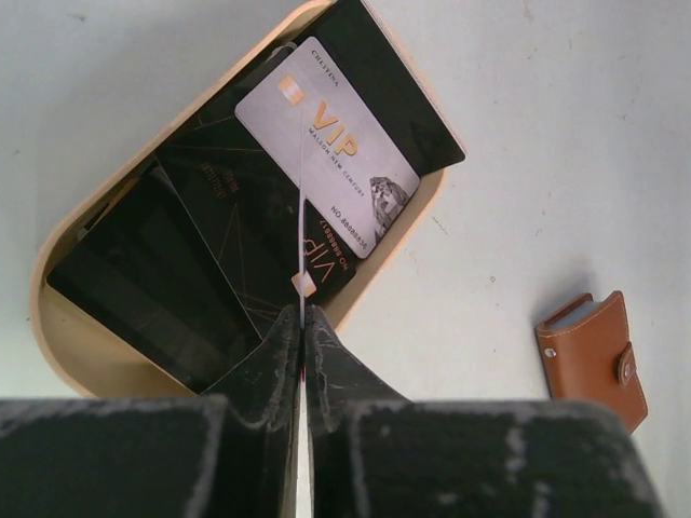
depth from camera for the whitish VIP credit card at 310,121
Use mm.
About 196 mm
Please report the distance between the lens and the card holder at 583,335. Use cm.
About 31.2 cm
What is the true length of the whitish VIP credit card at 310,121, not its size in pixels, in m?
About 0.084 m
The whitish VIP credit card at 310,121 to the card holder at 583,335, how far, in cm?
About 24.4 cm
